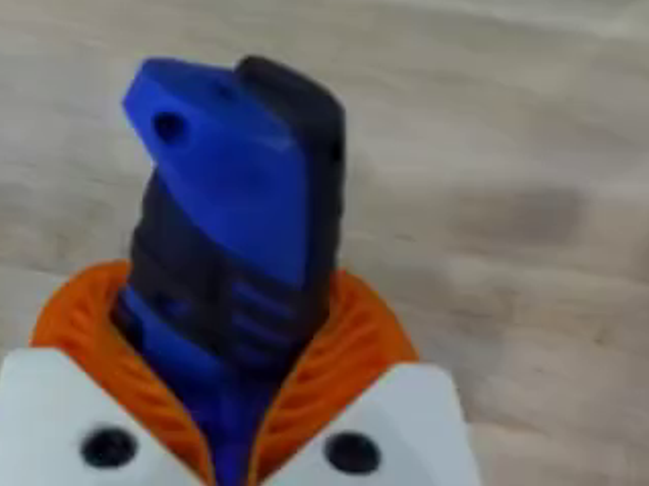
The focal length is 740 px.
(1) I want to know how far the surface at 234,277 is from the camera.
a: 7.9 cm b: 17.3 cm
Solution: b: 17.3 cm
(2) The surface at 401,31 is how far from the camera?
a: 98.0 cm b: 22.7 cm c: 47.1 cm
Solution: c: 47.1 cm
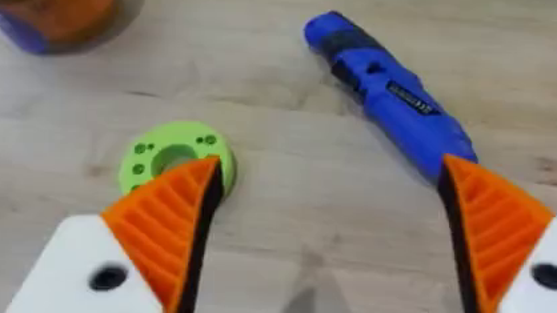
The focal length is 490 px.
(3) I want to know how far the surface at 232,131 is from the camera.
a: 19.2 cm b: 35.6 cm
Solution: b: 35.6 cm
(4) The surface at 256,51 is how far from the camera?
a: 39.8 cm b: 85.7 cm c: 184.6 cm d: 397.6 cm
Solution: a: 39.8 cm
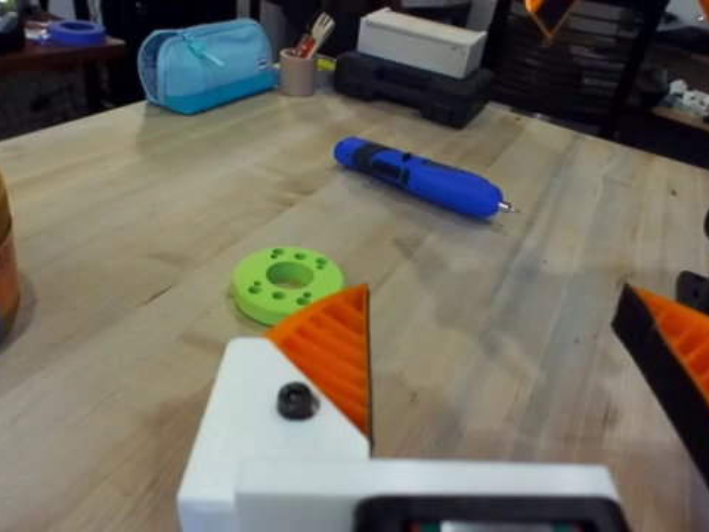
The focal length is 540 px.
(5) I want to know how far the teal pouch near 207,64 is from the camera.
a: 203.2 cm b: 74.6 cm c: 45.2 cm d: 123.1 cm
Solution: b: 74.6 cm
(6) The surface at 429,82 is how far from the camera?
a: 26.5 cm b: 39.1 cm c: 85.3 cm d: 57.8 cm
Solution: c: 85.3 cm
